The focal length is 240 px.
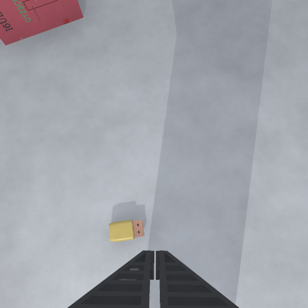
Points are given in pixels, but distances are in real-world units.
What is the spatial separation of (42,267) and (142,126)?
0.16 metres

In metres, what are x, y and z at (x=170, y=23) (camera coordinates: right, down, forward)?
(0.020, -0.159, 0.296)

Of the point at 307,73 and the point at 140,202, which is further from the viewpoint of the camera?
the point at 307,73

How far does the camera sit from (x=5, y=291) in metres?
0.21

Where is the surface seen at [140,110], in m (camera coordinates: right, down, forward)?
(-0.015, -0.047, 0.260)

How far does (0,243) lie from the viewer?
22.0 cm

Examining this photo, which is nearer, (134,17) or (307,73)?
(307,73)

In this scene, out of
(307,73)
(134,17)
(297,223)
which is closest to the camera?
(297,223)

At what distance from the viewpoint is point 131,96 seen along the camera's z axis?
0.27 meters

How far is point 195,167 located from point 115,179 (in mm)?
80

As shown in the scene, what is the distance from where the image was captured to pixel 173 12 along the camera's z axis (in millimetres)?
302

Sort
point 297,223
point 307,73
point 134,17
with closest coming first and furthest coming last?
point 297,223 < point 307,73 < point 134,17

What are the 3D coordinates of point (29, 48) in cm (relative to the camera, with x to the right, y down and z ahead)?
(-14.9, -12.6, 28.8)

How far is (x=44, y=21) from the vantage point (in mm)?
283

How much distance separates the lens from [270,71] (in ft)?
0.90

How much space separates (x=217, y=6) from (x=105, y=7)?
0.14m

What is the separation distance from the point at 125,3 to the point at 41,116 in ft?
0.59

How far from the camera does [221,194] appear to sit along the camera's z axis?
231mm

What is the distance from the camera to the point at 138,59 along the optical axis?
0.920 feet

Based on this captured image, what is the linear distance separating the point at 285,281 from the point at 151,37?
0.29 metres

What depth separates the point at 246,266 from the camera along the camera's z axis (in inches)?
8.32

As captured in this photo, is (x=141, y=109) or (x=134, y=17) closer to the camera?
(x=141, y=109)

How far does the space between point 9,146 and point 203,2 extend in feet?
0.94
